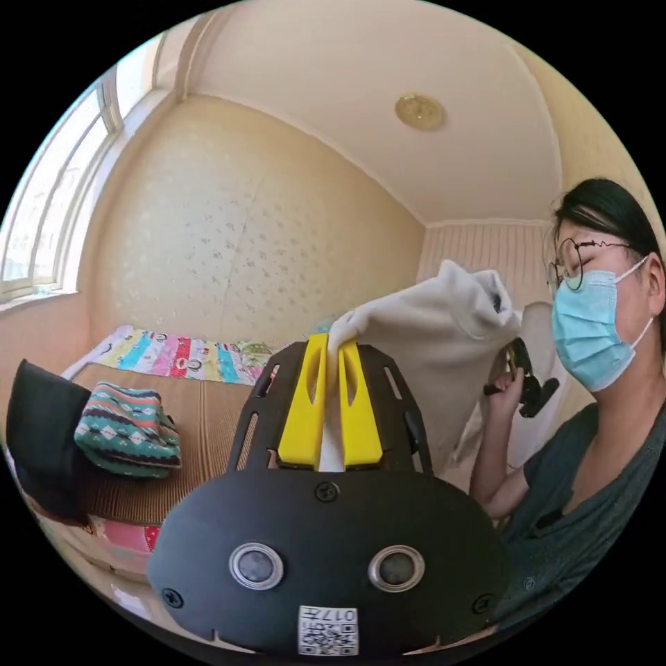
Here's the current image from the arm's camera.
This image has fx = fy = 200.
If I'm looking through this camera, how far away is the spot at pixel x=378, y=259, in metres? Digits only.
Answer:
2.7
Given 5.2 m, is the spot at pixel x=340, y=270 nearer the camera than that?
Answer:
Yes
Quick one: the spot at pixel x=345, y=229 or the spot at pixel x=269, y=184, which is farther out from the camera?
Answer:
spot at pixel x=345, y=229
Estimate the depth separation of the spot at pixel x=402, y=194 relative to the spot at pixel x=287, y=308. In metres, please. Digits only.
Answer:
0.4
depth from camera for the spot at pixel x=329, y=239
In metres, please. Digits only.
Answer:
2.2
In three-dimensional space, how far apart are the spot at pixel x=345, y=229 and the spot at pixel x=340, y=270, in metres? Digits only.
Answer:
0.5
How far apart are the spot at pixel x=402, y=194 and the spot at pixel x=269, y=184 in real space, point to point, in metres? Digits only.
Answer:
2.1
